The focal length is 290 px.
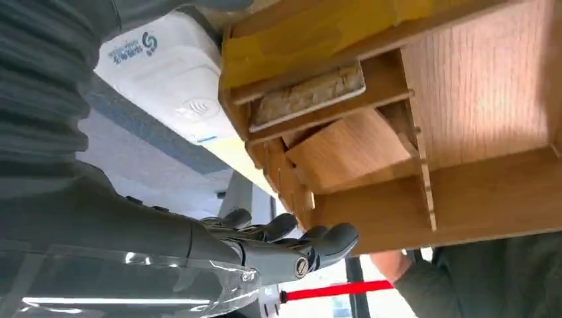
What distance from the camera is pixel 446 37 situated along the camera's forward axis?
6.83 inches

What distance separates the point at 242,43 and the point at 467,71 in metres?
0.148

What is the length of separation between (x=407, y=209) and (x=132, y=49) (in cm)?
23.8

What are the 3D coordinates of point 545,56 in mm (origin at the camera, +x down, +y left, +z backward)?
(-64, -163, -175)

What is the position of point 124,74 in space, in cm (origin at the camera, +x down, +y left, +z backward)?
(-6.0, 10.9, -19.8)

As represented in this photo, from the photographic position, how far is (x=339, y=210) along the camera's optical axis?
0.866ft

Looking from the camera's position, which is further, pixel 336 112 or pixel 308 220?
pixel 308 220

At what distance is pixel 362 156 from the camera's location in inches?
8.24

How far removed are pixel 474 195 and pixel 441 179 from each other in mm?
27

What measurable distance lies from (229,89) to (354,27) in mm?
78

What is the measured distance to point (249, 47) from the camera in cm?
17.9

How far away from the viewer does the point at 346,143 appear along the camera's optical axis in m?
0.207

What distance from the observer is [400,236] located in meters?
0.232

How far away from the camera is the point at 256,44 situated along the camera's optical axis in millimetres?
179

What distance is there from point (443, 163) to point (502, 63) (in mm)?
88

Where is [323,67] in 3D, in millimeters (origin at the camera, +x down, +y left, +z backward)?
(-49, -22, -150)

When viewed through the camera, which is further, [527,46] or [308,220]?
[308,220]

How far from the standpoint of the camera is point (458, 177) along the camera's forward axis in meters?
0.235

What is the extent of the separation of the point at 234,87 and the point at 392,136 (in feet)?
0.342

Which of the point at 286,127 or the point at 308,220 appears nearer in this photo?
the point at 286,127

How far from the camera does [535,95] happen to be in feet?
0.633
